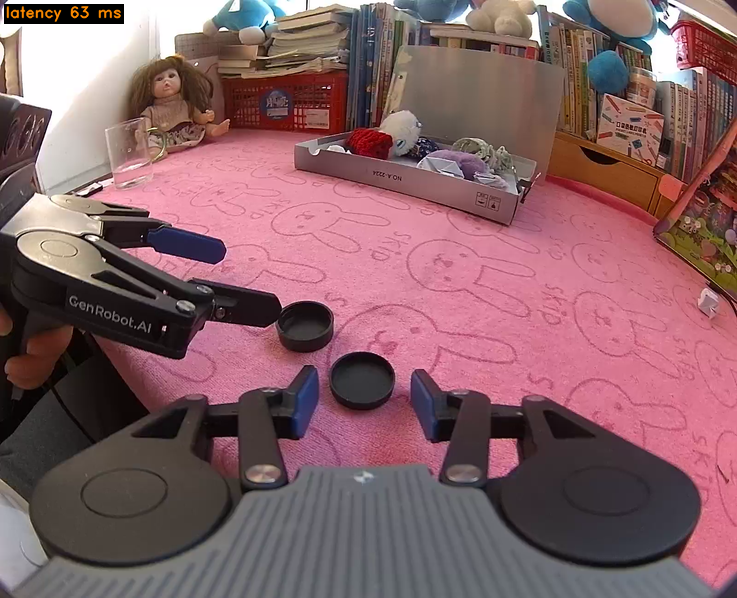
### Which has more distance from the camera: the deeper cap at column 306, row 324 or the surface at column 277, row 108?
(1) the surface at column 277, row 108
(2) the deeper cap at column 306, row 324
(1) the surface at column 277, row 108

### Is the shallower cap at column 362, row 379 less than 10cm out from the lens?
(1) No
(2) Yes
(1) No

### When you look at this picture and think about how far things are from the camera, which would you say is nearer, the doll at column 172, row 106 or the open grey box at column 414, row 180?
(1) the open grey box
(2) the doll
(1) the open grey box

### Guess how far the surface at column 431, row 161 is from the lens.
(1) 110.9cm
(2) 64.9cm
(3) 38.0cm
(3) 38.0cm

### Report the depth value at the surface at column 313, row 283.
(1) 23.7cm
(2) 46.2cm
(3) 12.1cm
(1) 23.7cm

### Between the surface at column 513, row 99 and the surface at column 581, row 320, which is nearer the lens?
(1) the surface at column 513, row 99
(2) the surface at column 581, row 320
(2) the surface at column 581, row 320

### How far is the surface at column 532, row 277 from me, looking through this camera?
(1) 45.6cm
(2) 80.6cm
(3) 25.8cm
(3) 25.8cm

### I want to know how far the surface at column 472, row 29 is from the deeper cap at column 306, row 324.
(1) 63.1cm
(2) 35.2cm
(1) 63.1cm

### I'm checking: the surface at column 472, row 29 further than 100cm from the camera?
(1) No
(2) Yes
(1) No

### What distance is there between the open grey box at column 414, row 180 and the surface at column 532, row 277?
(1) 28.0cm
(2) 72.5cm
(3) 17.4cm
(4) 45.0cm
(3) 17.4cm

